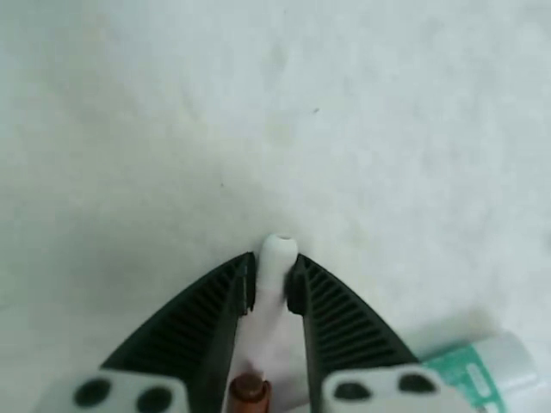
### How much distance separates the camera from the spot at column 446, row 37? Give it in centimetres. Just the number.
12.0

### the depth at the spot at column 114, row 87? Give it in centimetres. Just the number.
12.9

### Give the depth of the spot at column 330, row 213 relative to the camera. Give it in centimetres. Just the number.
13.6

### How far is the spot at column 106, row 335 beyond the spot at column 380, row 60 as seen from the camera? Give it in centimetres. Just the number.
2.7

